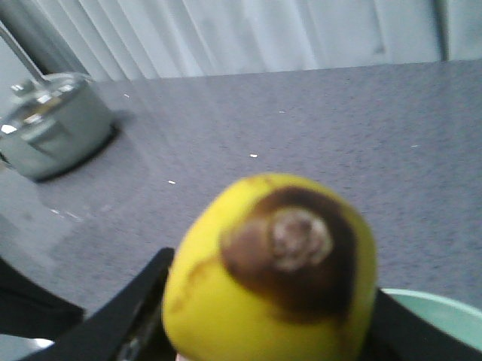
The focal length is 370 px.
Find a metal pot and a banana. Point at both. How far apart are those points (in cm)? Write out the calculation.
Metal pot: pixel (53, 124), depth ≈ 77.8 cm
Banana: pixel (248, 315), depth ≈ 6.4 cm
Offset in the image plane ≈ 40.7 cm
Depth offset = 77.8 - 6.4 = 71.4 cm
Total distance = √(offset in the image plane² + depth offset²) = √(40.7² + 71.4²) = 82.2 cm
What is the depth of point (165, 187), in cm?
62.8
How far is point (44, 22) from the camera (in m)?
1.284
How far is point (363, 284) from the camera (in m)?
0.069
